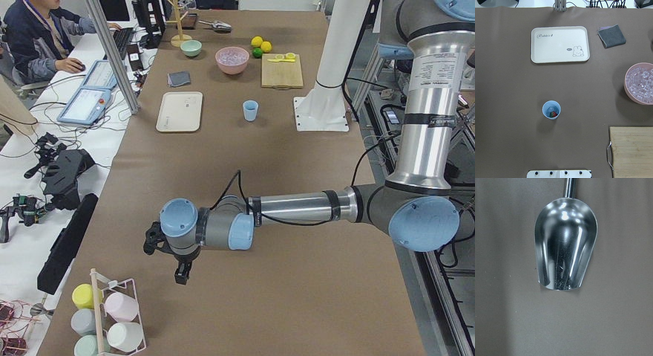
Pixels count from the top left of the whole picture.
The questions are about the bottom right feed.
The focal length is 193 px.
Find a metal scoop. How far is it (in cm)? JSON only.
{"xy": [566, 244], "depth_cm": 30.2}
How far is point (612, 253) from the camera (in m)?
0.337
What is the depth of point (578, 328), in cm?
34.2
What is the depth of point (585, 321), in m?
0.341
